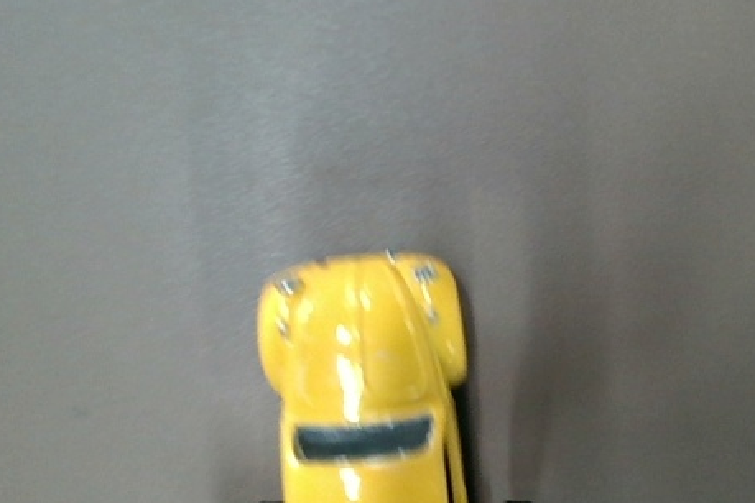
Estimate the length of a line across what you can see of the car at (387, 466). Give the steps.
Real span ≈ 3.9 cm
Edges: (283, 476), (462, 460)
Span in pixels = sqrt((462 - 283)^2 + (476 - 460)^2) = 180 px
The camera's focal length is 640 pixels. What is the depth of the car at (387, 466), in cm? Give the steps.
Distance from the camera = focal length * real span / span in pixels = 640 * 3.9 / 180 = 13.9 cm
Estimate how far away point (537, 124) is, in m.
0.159
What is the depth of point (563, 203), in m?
0.160
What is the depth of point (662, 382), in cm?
16.3
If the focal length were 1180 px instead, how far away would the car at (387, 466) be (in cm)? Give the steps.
Distance from the camera = focal length * real span / span in pixels = 1180 * 3.9 / 180 = 25.6 cm
